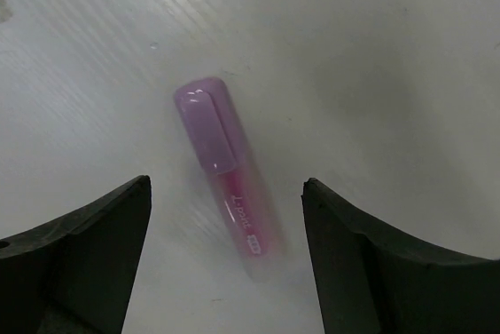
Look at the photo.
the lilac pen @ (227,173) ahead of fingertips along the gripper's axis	0.017 m
